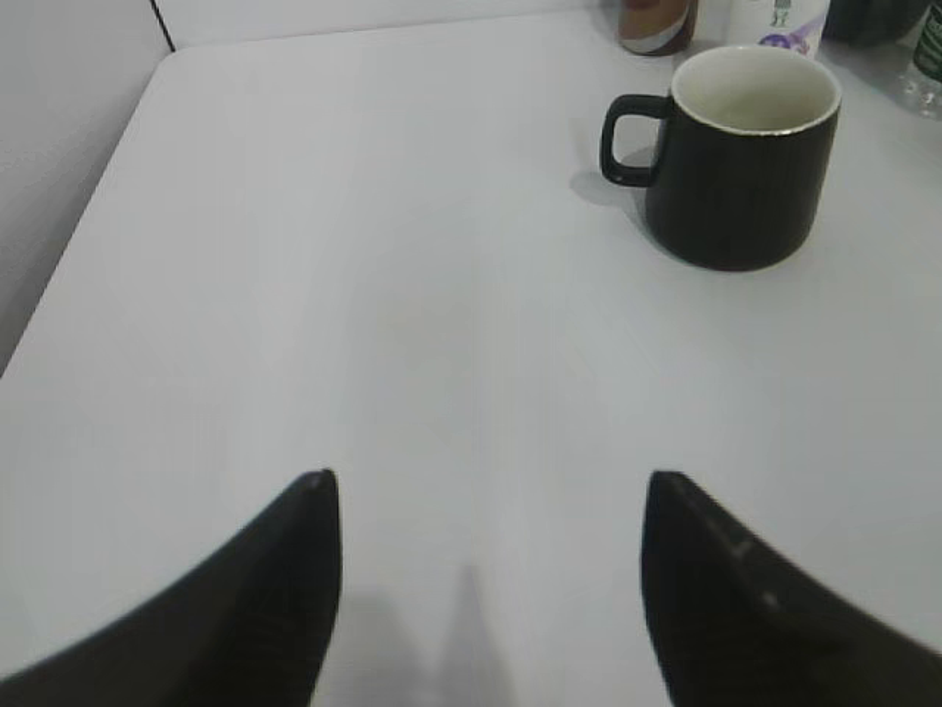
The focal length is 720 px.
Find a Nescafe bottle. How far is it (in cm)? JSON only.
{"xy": [655, 28], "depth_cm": 52.6}
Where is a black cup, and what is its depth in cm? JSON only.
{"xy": [733, 180], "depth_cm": 35.1}
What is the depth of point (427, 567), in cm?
29.2
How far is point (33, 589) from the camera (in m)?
0.300
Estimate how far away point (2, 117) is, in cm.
43.2
